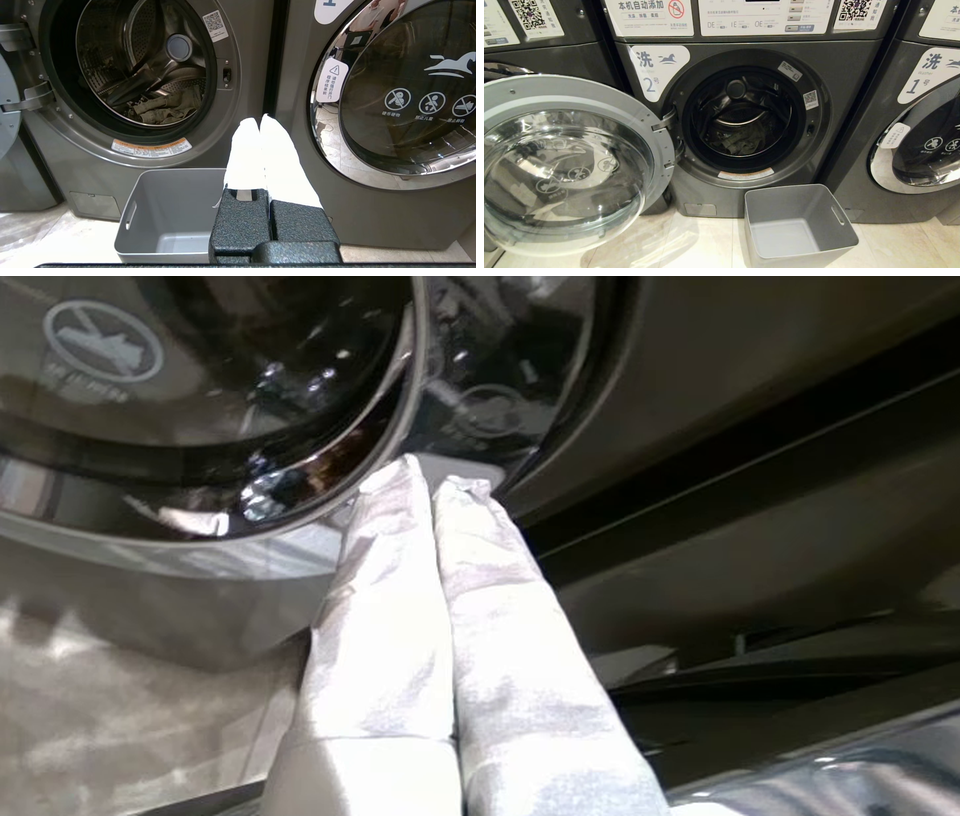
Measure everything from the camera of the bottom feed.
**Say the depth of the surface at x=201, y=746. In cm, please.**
86.9

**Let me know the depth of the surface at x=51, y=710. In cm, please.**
79.7

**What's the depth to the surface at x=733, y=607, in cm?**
50.0

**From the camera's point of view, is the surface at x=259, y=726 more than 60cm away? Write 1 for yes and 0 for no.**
1

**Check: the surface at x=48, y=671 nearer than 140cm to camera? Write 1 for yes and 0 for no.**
1

